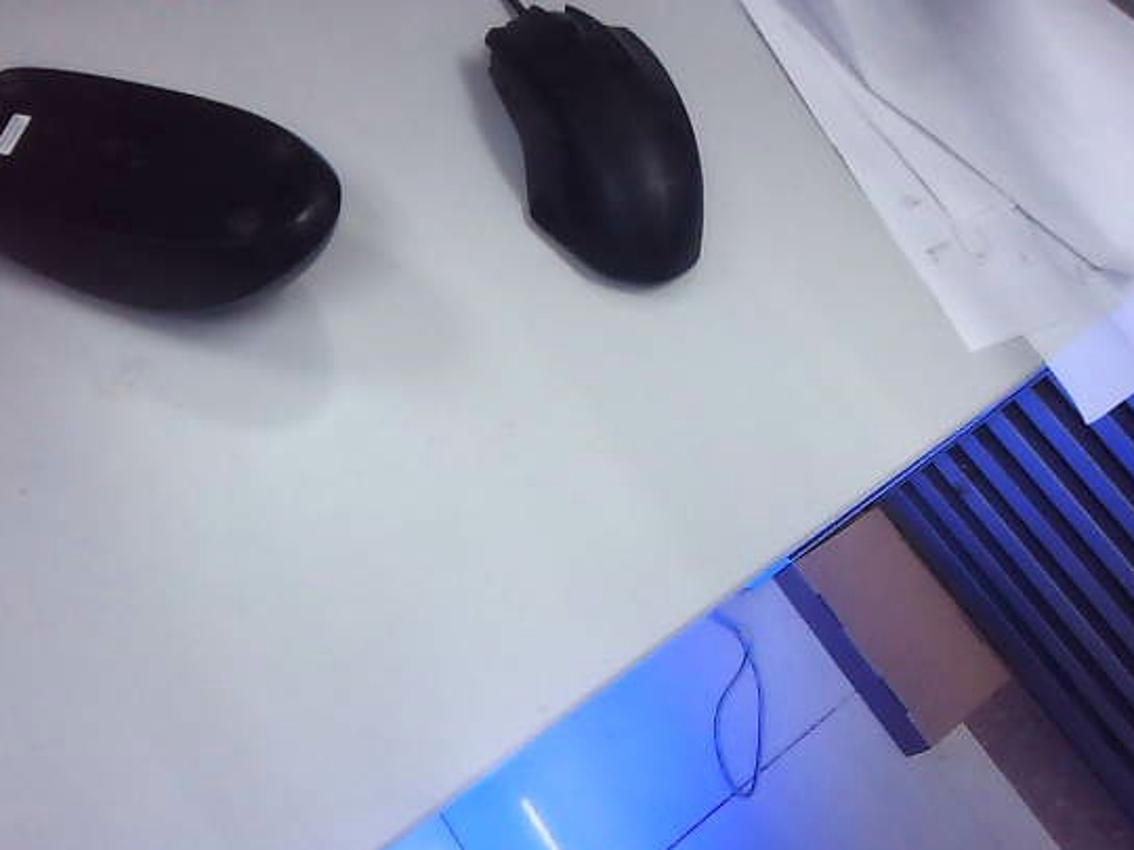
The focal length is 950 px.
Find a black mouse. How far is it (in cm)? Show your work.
Position in the image: (595, 105)
Opposite edges: (526, 160), (686, 115)
Size in the image = √((686 − 526)² + (160 − 115)²) = 166 px
Actual size ≈ 6.0 cm
Distance from the camera = focal length × actual size / size in the image = 950 × 6.0 / 166 = 34.3 cm
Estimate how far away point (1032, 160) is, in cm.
44.4
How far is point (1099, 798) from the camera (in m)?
1.22
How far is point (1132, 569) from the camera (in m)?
1.06
